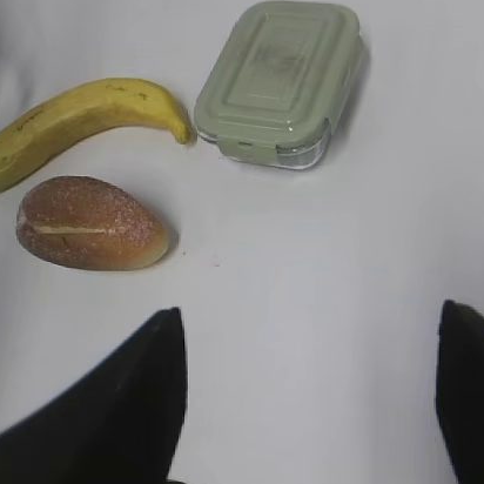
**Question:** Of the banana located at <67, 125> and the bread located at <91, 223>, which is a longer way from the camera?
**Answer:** I think the banana.

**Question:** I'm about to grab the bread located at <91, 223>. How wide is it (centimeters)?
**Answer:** 6.0 centimeters

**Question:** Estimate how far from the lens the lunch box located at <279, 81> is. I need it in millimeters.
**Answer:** I'd estimate 412 millimeters.

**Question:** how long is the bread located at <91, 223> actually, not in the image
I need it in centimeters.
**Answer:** My estimate is 10.4 centimeters.

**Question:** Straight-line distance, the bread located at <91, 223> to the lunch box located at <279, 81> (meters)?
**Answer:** Approximately 0.162 meters.

